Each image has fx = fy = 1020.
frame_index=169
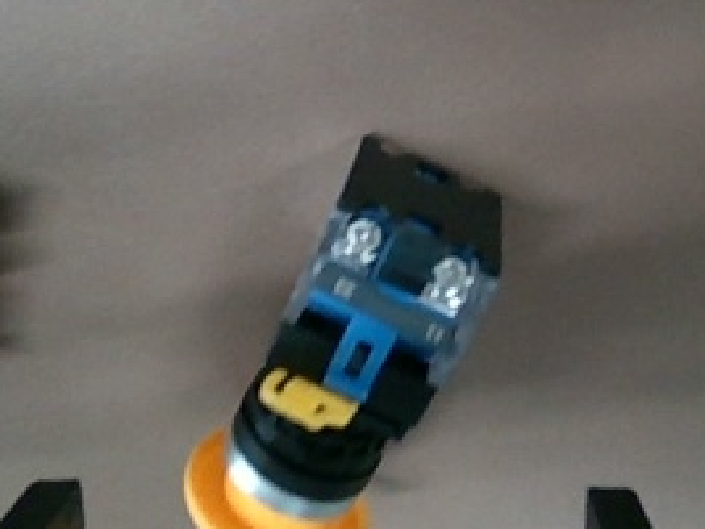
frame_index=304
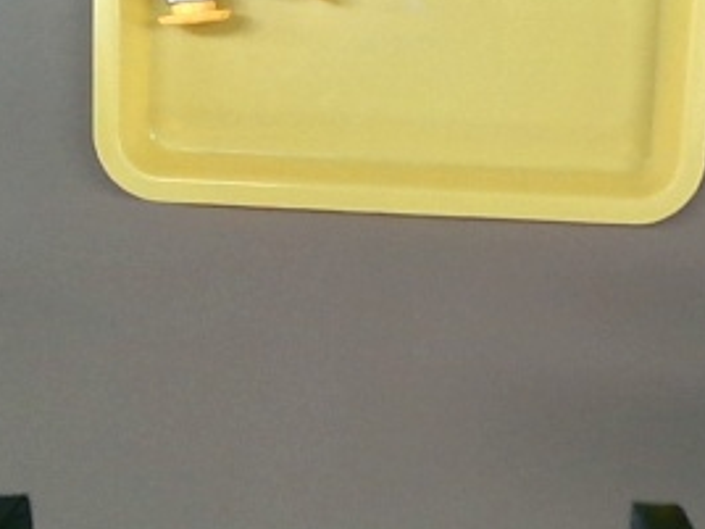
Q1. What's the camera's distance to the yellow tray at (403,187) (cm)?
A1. 56.2 cm.

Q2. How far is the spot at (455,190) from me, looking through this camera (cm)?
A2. 56.2 cm.

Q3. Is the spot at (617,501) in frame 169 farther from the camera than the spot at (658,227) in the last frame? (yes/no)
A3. No.

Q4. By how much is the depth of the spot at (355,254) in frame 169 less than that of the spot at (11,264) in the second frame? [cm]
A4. 44.3 cm.

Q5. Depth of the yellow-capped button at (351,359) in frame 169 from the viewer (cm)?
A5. 17.4 cm.

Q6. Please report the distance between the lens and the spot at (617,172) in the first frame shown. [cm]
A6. 18.9 cm.

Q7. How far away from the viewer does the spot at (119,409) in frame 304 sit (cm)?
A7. 62.8 cm.

